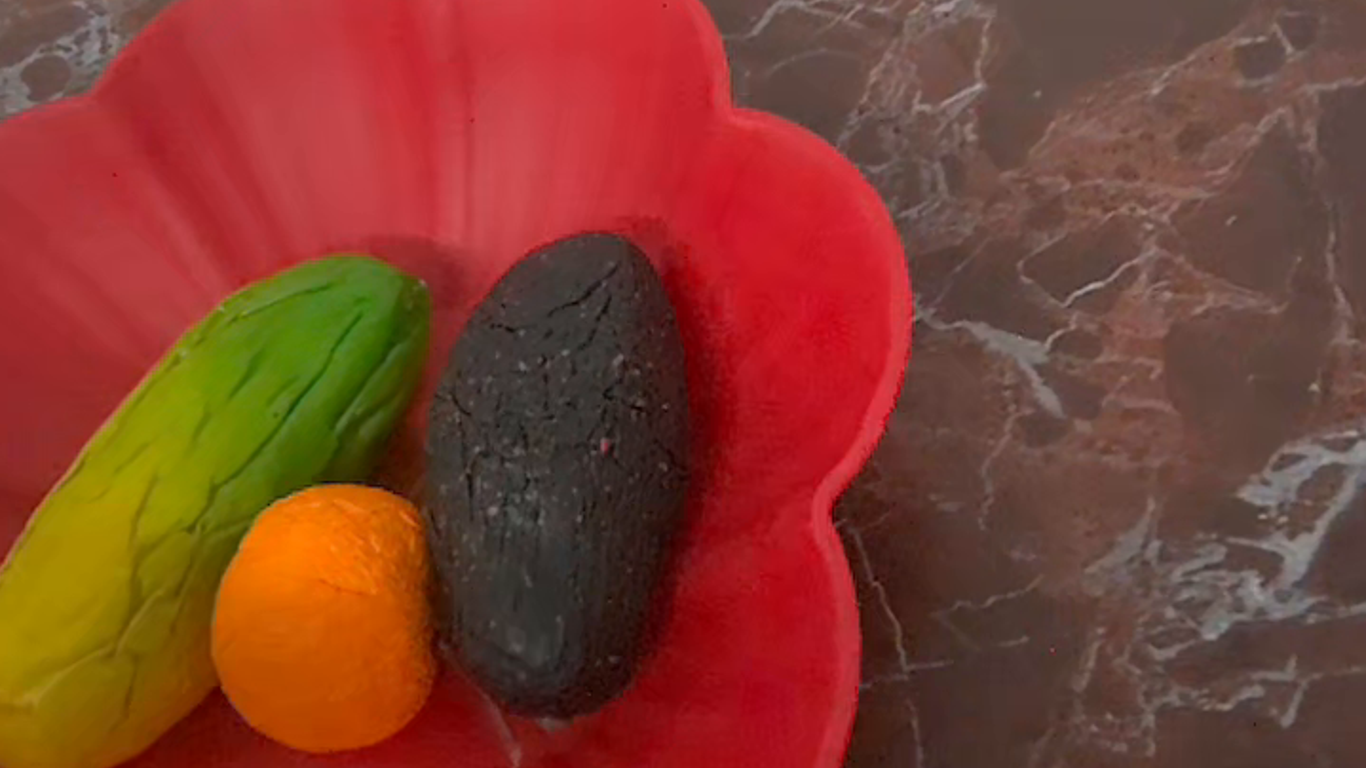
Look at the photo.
Q: Given a 1.8 cm finger opening, is the small orange ball too wide? Return a boolean.
A: True
Q: Using the small orange ball as the anchor, which vertical direction in the image is the green-yellow oblong fruit at <263, 415>? Answer up or down.
A: up
